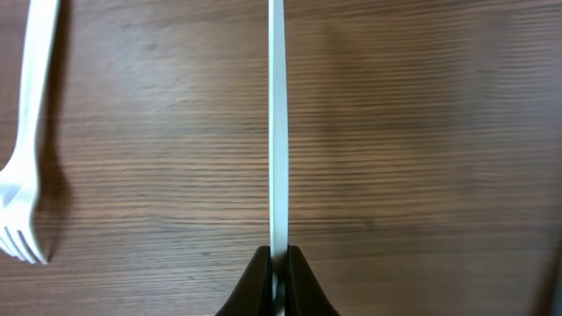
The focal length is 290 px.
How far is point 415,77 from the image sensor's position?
5.18 inches

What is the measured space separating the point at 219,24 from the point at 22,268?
6.94 inches

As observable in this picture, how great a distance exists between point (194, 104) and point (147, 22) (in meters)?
0.043

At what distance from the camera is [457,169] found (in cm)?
14.0

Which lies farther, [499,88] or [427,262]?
[427,262]

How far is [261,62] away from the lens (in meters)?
0.133

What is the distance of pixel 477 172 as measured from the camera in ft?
0.460

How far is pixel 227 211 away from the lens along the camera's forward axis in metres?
0.150

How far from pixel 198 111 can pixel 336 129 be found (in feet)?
0.222

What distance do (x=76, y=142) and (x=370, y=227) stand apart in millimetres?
158

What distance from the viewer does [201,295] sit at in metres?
0.162

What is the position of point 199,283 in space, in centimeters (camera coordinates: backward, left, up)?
(-16.0, 4.6, -7.0)

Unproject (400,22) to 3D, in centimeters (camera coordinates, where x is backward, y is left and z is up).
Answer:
(-12.7, -5.3, 6.1)

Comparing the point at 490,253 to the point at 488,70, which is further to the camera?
the point at 490,253

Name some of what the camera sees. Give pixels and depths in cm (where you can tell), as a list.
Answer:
- white fork (21, 175): 13.9 cm
- white utensil (277, 132)

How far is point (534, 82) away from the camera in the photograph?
13.0 centimetres

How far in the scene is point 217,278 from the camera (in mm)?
159
